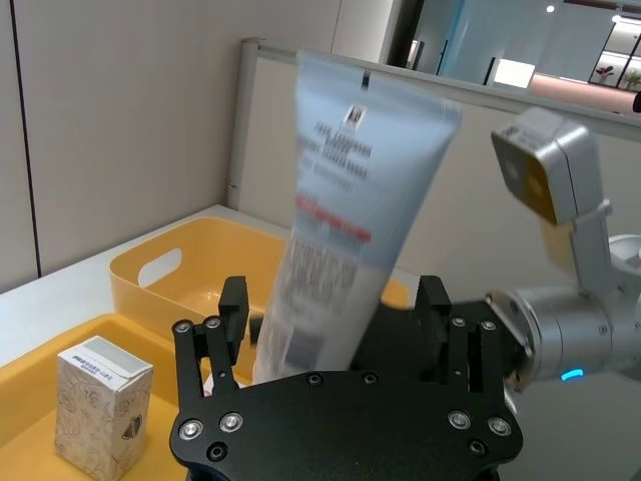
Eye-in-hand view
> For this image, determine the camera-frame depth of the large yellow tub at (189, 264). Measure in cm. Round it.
53
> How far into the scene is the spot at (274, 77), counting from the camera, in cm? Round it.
77
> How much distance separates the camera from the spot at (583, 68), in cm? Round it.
328
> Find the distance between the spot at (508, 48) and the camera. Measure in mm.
3457
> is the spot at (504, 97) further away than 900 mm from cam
no
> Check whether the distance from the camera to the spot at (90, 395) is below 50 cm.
yes
